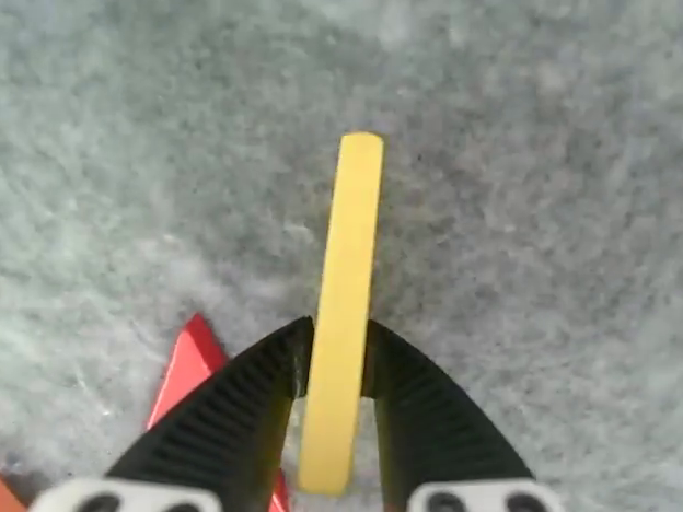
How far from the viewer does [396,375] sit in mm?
104

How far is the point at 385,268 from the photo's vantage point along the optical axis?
117mm

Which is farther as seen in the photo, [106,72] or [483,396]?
[483,396]

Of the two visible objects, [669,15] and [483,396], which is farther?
[483,396]

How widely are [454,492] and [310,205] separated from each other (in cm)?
6.5

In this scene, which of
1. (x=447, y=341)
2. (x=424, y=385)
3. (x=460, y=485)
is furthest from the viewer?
(x=447, y=341)

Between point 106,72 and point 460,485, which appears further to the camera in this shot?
point 106,72

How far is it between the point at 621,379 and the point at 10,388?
0.544 feet

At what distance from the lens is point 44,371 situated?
14.1cm

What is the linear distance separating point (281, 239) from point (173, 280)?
0.100 feet

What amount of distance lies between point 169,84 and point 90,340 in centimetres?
7.3

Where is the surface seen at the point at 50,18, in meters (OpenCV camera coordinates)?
(-0.060, -0.049, 0.102)

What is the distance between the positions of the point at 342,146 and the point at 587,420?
9.2cm

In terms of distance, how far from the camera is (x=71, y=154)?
114mm

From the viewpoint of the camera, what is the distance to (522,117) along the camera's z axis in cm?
10.1

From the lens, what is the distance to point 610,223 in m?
0.107

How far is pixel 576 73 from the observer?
97 mm

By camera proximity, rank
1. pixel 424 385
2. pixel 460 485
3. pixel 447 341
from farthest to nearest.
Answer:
pixel 447 341
pixel 424 385
pixel 460 485

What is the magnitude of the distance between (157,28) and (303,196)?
0.148 feet

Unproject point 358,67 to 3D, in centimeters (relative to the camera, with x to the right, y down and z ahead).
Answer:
(0.3, -3.8, 10.0)

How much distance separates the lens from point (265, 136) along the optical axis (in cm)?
10.7

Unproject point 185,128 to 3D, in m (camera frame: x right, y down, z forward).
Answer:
(-0.034, -0.028, 0.109)

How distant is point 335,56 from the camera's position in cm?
10.0
